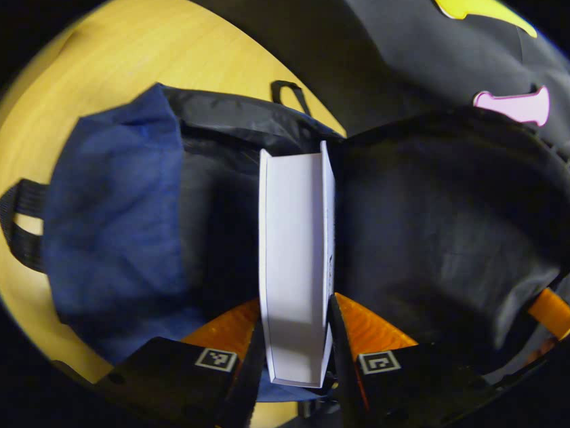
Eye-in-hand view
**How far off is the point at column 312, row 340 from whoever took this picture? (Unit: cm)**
9.8

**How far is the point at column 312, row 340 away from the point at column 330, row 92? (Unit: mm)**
497

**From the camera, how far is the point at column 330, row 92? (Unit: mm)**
401

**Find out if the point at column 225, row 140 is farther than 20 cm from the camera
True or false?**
False

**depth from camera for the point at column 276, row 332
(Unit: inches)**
4.0

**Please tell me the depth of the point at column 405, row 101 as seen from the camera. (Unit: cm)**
35.7

